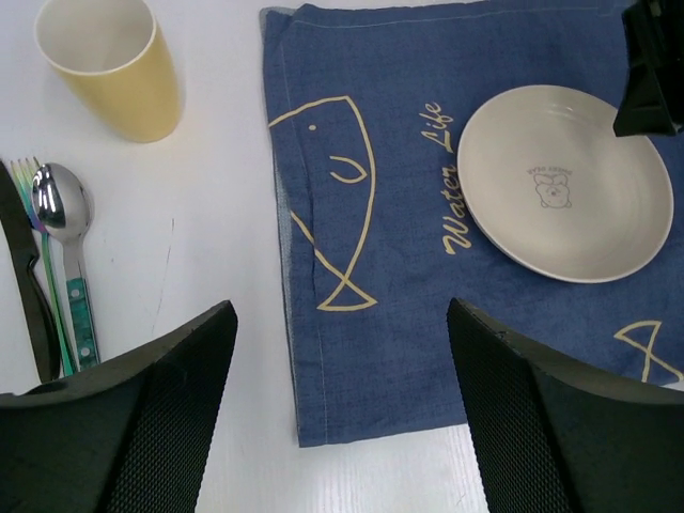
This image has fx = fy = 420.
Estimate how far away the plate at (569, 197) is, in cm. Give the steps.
Actual size: about 19.8 cm
Opposite edges: (480, 107), (647, 262)
Size in pixels = sqrt((647 - 480)^2 + (262 - 107)^2) = 228 px
Depth = focal length * actual size / size in pixels = 420 * 19.8 / 228 = 36.5 cm
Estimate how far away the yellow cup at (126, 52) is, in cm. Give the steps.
Actual size: about 7.6 cm
Opposite edges: (76, 94), (158, 27)
Size in pixels = sqrt((158 - 76)^2 + (94 - 27)^2) = 106 px
Depth = focal length * actual size / size in pixels = 420 * 7.6 / 106 = 30.1 cm
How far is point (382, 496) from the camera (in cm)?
30.4
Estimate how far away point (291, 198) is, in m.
0.36
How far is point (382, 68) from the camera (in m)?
0.42
